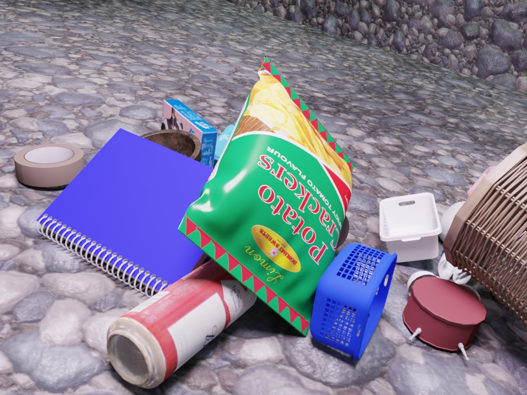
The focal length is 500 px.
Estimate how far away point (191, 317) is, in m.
0.455
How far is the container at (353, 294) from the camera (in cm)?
53.9
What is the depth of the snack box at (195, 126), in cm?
85.6
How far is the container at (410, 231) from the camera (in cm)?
72.9
